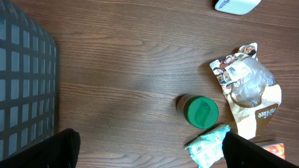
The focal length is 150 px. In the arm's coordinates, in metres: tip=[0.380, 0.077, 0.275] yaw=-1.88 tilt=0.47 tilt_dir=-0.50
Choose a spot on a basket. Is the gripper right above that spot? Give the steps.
Basket: at (23, 93)
Spot straight below the gripper: (139, 98)
Error right in the image ~ -0.166 m
Error up in the image ~ 0.019 m
Image right, in the arm's axes = (cos(yaw), sin(yaw)) = (cos(-1.88), sin(-1.88)) = (-0.304, -0.953)
Image up, in the arm's axes = (-sin(yaw), cos(yaw)) = (0.953, -0.304)
Move = error right * image right + error up * image up = -0.166 * (-0.304, -0.953) + 0.019 * (0.953, -0.304) = (0.069, 0.152) m
Target = tip + move = (0.380, 0.077) + (0.069, 0.152) = (0.449, 0.229) m
Distance to move = sqrt(0.069**2 + 0.152**2) = 0.167 m
Lined up (within 0.02 m)? 0.167 >= 0.02, so no
